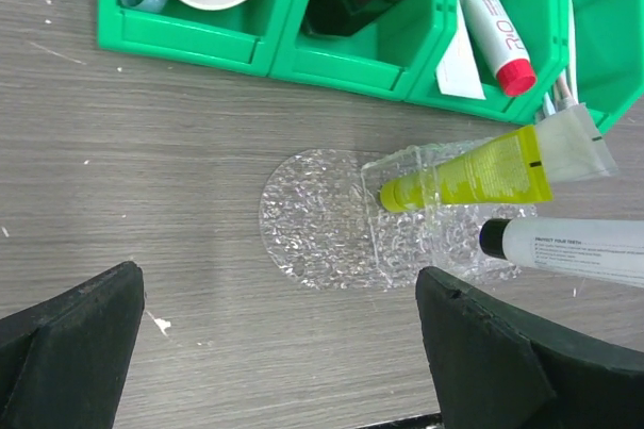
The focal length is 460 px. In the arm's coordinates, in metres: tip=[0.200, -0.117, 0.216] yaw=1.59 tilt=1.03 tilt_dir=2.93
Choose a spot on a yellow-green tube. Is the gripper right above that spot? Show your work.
Yellow-green tube: at (497, 175)
Going straight down, the gripper lands at: (181, 275)
Offset right in the image ≈ 0.173 m
Offset up in the image ≈ 0.064 m
Image right, in the arm's axes = (cos(yaw), sin(yaw)) = (cos(1.59), sin(1.59)) = (-0.019, 1.000)
Image up, in the arm's axes = (-sin(yaw), cos(yaw)) = (-1.000, -0.019)
Move = offset right * image right + offset up * image up = 0.173 * (-0.019, 1.000) + 0.064 * (-1.000, -0.019) = (-0.067, 0.172) m
Target = tip + move = (0.200, -0.117) + (-0.067, 0.172) = (0.133, 0.055) m
Length of the move = sqrt((-0.067)^2 + 0.172^2) = 0.185 m
Lined up (within 0.02 m)? 0.185 >= 0.02, so no
